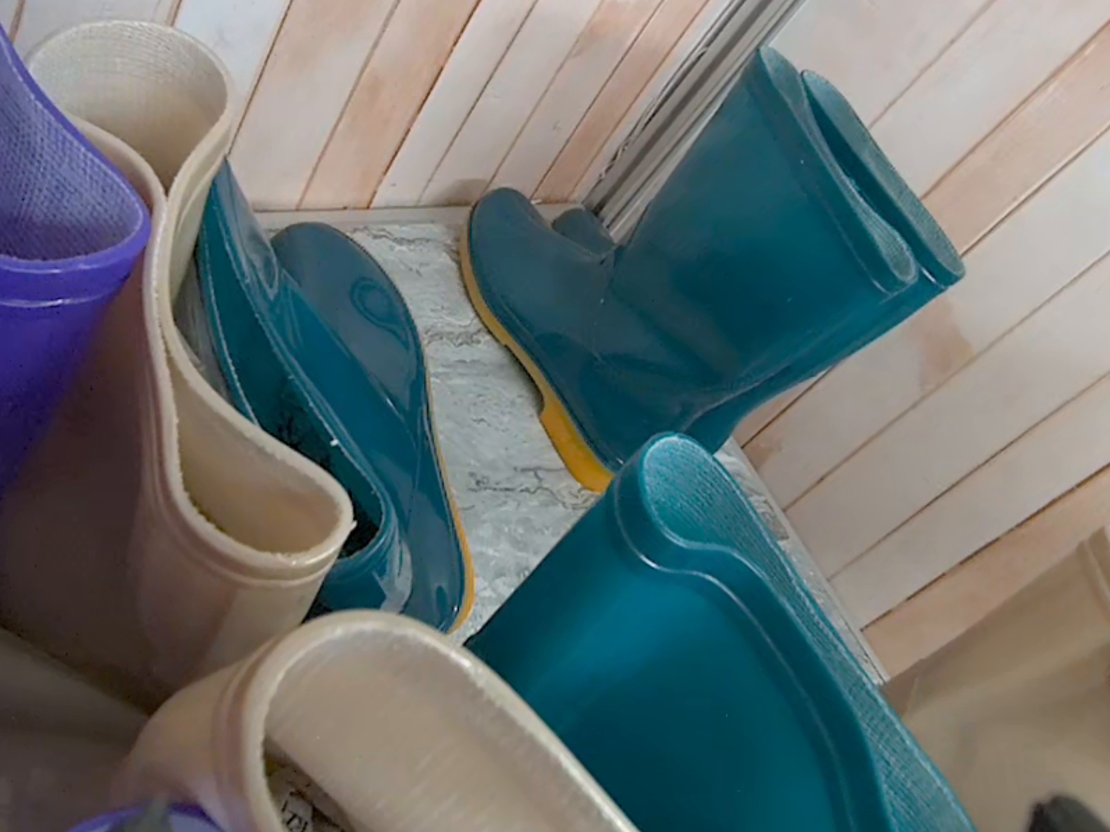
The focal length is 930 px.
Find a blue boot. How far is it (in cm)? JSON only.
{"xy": [785, 249], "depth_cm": 54.2}
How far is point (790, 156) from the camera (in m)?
0.534
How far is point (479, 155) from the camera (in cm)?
75.4
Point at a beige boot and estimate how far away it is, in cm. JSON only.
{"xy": [1017, 714], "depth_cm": 46.2}
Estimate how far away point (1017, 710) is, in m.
0.462
